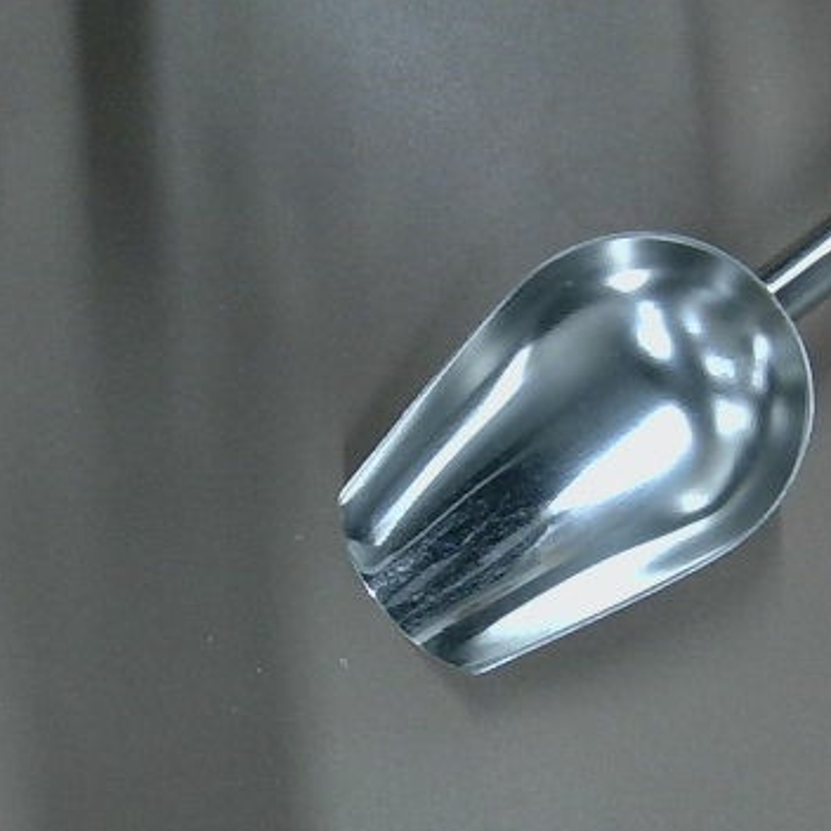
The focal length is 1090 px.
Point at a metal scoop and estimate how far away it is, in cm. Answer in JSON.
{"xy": [586, 449], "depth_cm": 32.9}
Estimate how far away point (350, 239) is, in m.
0.350
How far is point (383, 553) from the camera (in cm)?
34.3
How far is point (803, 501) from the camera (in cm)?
34.9
